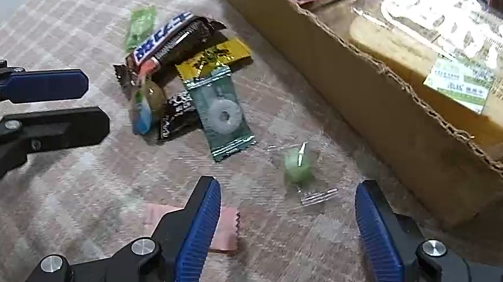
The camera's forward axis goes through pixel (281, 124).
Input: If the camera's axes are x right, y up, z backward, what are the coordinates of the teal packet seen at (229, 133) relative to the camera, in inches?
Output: [-1.2, -0.6, -6.7]
